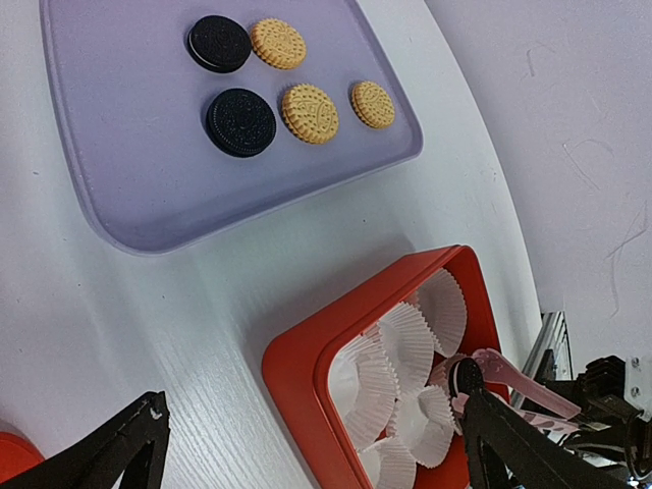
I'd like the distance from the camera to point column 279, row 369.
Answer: 187 mm
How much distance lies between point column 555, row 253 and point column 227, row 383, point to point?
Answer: 581 mm
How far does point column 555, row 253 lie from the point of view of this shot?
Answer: 513 mm
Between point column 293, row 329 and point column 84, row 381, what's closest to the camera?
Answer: point column 84, row 381
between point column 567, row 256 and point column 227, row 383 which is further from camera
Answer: point column 567, row 256
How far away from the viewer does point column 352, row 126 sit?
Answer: 285 mm
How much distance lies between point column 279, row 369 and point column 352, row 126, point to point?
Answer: 203 mm
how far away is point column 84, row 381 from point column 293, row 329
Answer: 127 mm
